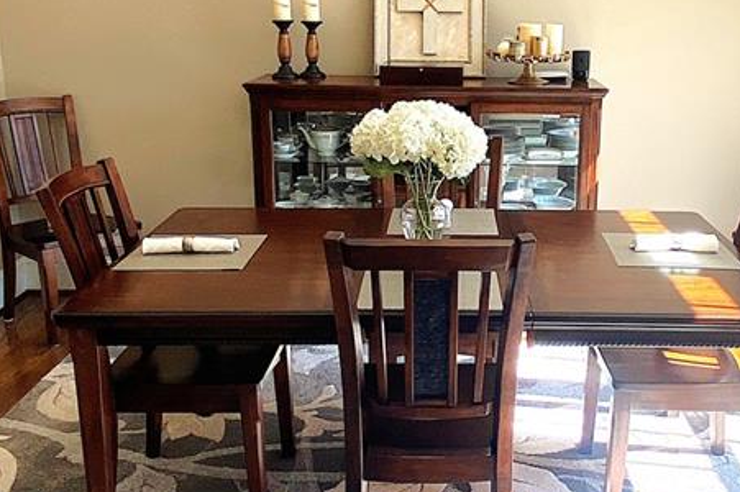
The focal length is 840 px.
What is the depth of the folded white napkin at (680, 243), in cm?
237.9
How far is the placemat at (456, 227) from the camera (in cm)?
253.5
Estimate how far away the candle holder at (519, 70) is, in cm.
349.4
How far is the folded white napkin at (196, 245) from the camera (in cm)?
226.7
